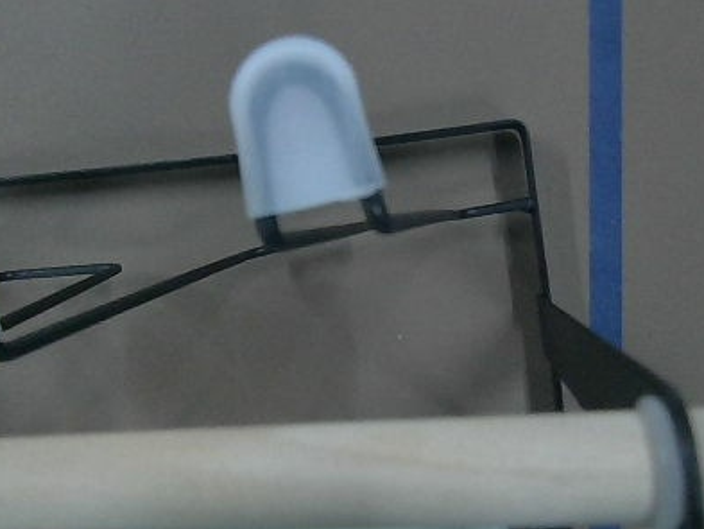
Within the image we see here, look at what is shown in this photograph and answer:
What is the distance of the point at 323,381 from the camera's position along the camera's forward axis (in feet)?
0.92

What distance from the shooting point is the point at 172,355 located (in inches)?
11.31

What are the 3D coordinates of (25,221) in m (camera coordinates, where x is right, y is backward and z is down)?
(-0.116, -0.293, -0.015)

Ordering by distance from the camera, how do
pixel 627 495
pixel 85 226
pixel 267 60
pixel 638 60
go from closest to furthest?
pixel 627 495
pixel 267 60
pixel 638 60
pixel 85 226

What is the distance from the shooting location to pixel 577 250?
0.27m

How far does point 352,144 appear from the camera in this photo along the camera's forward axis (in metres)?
0.12

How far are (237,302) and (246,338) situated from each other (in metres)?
0.01

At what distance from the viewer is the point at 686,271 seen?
0.27m

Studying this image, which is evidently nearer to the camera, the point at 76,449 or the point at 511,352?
the point at 76,449

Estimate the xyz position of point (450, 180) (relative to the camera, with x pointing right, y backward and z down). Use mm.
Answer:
(32, -275, -28)

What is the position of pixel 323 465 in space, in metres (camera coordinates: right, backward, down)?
(-0.004, -0.103, 0.025)

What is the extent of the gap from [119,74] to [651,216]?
0.18 meters

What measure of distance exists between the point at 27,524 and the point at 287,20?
8.27 inches

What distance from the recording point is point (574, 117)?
271 mm

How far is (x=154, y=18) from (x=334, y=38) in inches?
2.48

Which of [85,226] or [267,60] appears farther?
[85,226]

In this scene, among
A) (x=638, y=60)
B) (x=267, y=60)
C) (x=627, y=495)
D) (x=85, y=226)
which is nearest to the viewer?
(x=627, y=495)

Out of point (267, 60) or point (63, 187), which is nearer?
point (267, 60)

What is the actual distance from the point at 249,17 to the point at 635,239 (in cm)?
14.7

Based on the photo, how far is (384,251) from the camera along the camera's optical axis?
0.912ft

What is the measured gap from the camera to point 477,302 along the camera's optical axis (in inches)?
10.80

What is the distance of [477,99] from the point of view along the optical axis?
0.27 m

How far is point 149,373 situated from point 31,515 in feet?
0.60
